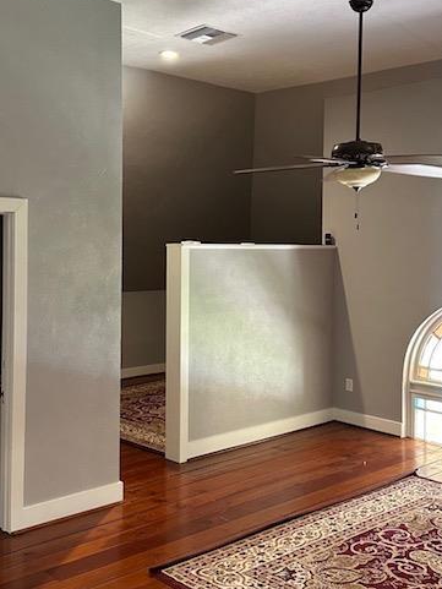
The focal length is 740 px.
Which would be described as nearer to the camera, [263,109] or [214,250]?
[214,250]

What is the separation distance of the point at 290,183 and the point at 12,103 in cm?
465

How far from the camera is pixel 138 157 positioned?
7789 mm

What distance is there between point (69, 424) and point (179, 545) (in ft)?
3.30

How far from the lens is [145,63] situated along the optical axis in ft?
21.7

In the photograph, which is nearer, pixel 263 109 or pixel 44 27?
pixel 44 27

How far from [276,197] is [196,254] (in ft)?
10.1

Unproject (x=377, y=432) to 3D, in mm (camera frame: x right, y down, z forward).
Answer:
(1440, 1269, 6893)

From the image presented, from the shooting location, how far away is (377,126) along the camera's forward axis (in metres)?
6.69

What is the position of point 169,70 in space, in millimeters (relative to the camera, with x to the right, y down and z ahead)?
(-483, -2107, 6879)

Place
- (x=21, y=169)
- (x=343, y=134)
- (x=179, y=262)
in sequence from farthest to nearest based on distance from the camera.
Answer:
(x=343, y=134) > (x=179, y=262) > (x=21, y=169)

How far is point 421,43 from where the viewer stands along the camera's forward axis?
575 centimetres

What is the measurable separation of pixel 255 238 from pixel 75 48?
5.10m

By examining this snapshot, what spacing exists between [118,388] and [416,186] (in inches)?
129

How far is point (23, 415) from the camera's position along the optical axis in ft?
14.4

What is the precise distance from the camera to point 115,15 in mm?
4712

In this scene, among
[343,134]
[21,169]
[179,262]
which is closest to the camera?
[21,169]

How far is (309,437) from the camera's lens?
6684 mm

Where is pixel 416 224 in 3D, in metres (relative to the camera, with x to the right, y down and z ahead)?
(1.72, -0.61, 6.51)

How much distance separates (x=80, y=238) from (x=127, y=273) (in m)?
4.46

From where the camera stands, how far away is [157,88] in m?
7.13

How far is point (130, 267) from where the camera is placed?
29.5 ft

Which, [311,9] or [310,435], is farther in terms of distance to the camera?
[310,435]
